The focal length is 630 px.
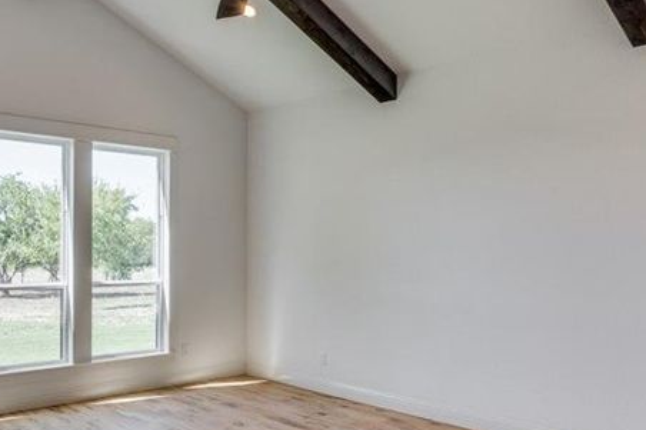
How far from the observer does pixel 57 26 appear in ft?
17.1

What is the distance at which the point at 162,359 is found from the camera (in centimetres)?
583

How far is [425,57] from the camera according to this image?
5.25 meters

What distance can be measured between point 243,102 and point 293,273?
187cm

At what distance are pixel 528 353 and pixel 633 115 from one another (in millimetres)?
1712

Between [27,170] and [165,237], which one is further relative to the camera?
[165,237]

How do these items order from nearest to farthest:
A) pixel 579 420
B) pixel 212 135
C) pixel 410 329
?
pixel 579 420, pixel 410 329, pixel 212 135

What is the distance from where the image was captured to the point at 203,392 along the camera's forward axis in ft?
18.6

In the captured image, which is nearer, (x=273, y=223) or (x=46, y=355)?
(x=46, y=355)

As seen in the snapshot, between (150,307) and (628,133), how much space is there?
4094 millimetres

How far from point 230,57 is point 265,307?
252cm

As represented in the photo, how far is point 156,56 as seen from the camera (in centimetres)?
593

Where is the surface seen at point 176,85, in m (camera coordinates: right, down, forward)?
(-1.45, -1.28, 6.08)

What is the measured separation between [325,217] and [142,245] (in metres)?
1.77

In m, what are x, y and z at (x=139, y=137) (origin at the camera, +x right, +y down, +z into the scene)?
(-1.73, -0.73, 5.72)

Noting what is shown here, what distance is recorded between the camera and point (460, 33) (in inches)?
193

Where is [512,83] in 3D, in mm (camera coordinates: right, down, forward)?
(1320, -942, 4916)

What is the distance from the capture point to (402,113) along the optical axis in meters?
5.53

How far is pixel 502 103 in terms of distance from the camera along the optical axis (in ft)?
16.3

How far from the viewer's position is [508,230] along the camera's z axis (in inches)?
193

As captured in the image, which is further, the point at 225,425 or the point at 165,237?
the point at 165,237

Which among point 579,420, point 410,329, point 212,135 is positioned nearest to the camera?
point 579,420

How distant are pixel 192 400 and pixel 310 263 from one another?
1.71 m
